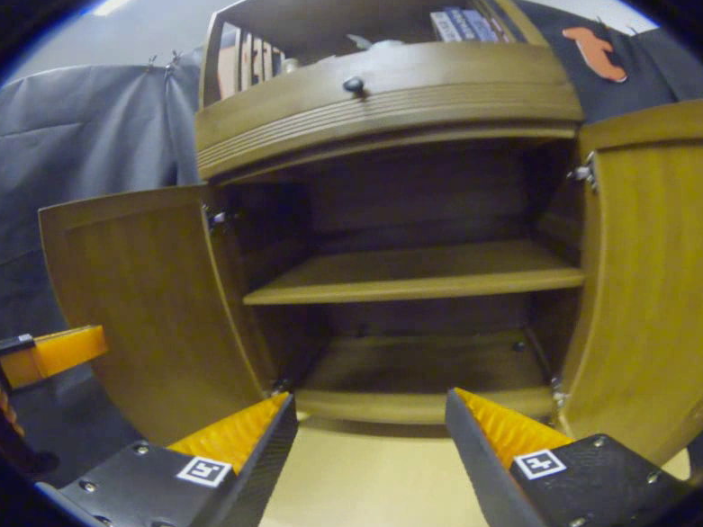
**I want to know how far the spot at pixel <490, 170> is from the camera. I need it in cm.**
About 55.5 centimetres from the camera.

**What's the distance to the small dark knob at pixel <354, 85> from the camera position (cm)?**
28.6 centimetres, roughly.

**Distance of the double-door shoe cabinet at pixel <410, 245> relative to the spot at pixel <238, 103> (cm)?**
It comes to 48.2 centimetres.

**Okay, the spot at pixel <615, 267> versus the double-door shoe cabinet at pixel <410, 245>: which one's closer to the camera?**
The spot at pixel <615, 267> is nearer the lens.

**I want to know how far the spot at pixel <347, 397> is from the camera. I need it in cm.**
Looks like 53.0 centimetres.

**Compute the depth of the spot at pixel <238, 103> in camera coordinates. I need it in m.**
Approximately 0.351 metres.

